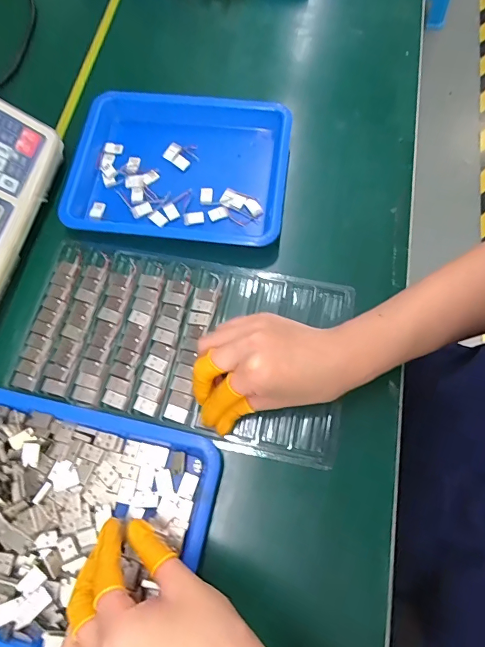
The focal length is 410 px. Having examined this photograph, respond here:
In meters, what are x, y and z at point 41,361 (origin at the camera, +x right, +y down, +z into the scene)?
(-0.181, 0.034, 0.365)

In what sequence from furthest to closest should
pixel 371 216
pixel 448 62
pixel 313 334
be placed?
1. pixel 448 62
2. pixel 371 216
3. pixel 313 334

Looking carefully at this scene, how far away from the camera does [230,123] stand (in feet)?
1.447

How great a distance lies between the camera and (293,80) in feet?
1.620

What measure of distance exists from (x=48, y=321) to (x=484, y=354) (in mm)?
360

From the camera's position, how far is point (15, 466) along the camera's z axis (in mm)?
317

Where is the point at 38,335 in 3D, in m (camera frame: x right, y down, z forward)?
(-0.187, 0.011, 0.373)

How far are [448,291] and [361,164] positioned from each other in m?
0.186

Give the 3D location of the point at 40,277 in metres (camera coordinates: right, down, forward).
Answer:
(-0.196, -0.045, 0.394)

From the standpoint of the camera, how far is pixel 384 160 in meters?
0.435

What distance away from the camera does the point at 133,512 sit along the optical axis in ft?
1.050

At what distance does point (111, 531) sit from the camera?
0.936ft

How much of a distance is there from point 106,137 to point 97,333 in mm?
224

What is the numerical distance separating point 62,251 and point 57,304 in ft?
0.184

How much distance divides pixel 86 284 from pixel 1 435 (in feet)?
0.488

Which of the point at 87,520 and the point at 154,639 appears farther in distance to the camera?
the point at 87,520

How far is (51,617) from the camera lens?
285 millimetres

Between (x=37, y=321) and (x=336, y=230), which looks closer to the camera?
(x=37, y=321)

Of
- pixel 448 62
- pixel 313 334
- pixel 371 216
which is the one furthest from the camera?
pixel 448 62

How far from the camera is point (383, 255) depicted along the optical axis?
1.322ft

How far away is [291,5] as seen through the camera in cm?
54.4

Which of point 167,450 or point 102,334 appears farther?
point 102,334

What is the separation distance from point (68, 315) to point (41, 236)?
91mm
